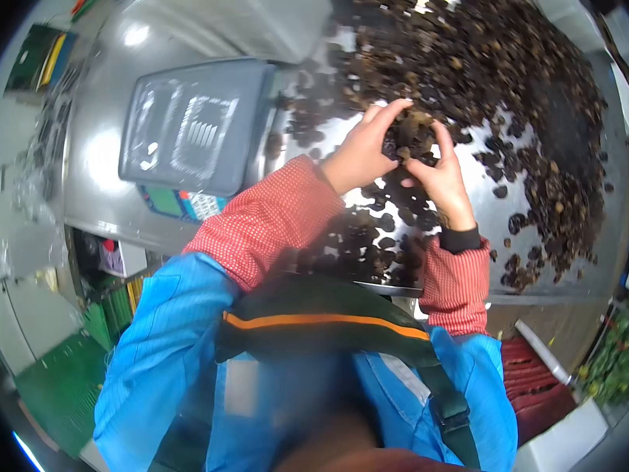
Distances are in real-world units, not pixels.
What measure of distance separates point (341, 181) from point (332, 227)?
0.203 meters

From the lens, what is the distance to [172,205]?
1.510 ft

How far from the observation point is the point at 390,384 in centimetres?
16.9

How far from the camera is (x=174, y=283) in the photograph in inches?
8.69

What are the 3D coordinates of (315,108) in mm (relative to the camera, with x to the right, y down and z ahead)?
(0, -252, 434)

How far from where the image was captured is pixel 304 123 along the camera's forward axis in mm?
435

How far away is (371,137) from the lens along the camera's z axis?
273 mm

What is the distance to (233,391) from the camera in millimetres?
135

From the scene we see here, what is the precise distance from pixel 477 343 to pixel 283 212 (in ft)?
1.008

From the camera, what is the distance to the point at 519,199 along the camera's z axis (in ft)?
1.299

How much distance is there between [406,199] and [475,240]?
0.195m

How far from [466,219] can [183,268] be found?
0.347 m

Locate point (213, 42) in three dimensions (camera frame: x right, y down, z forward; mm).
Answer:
(-201, -371, 323)

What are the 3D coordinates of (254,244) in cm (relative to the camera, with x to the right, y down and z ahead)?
(-7.0, 1.0, 28.0)

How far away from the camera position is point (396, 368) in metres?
0.186

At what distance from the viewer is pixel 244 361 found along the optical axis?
0.511 ft

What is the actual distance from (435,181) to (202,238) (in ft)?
1.005

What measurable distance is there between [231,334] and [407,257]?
39.3cm
